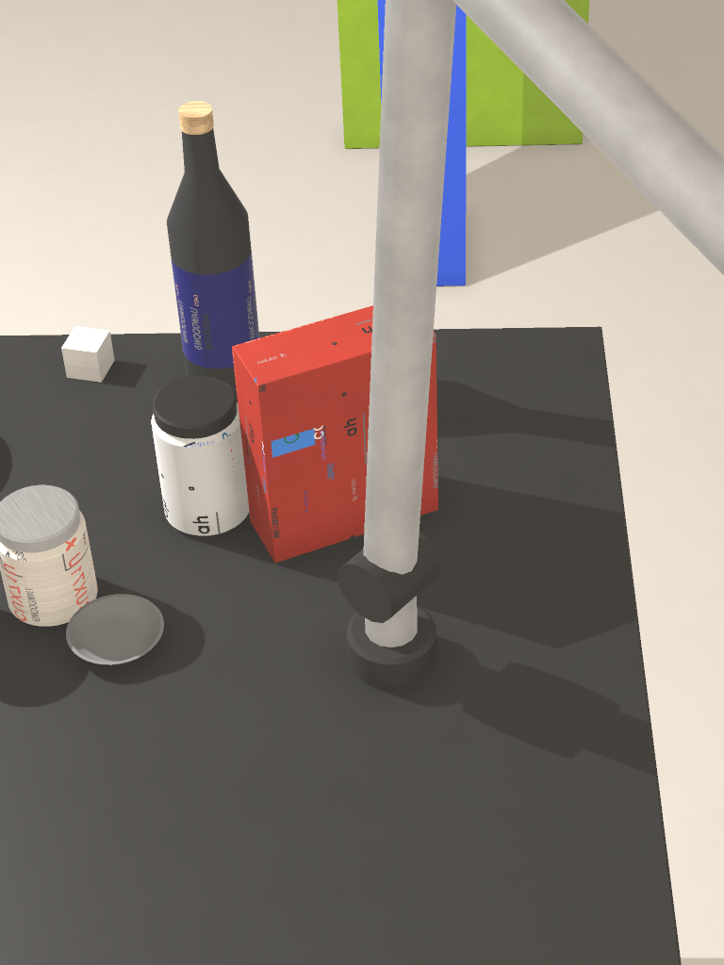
- Find the distance between the box at (314, 433) and the camera. Roughly is fine.
- 1.5 m
- What's the depth of the cube at (88, 353) in this frame? Roughly is fine.
- 1.8 m
- What depth does the camera see pixel (72, 389) at? Roughly is fine.
- 1.8 m
- closer one? pixel (451, 112) / the jar at (200, 455)
- The jar at (200, 455)
- how much behind pixel (432, 415) is pixel (90, 318)
Roughly is fine.
- 1.8 m
- Which of these is closer to the viewer: pixel (179, 633) or pixel (639, 369)?
- Pixel (179, 633)
- Depth estimate for the bowl at (115, 629), please. Roughly is fine.
- 1.5 m
